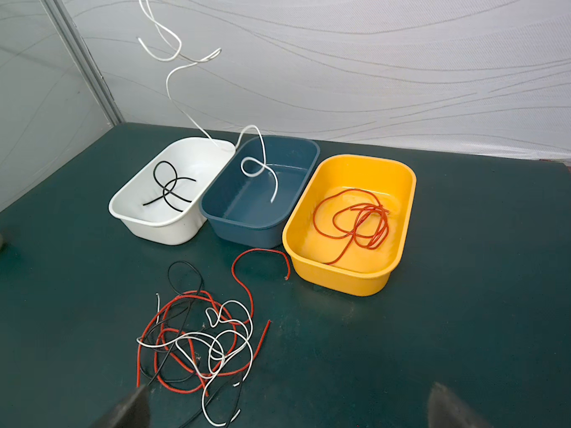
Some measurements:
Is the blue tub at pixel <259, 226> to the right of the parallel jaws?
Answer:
Nope.
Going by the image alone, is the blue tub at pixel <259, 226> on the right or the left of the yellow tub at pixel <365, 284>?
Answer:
Left.
